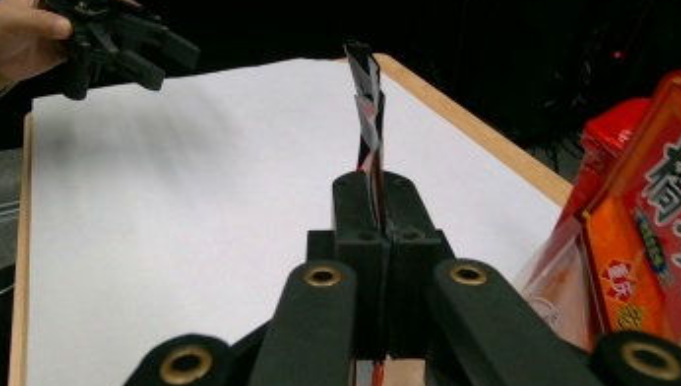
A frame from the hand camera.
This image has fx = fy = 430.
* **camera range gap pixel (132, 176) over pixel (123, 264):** 9 cm
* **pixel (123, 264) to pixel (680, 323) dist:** 38 cm
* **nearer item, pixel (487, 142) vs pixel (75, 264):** Pixel (75, 264)
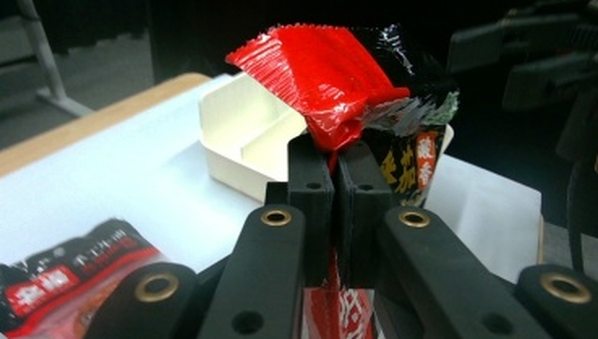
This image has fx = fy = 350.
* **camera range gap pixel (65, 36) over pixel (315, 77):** 192 cm
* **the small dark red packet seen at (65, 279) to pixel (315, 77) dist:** 28 cm
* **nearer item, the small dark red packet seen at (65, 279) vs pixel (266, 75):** Pixel (266, 75)
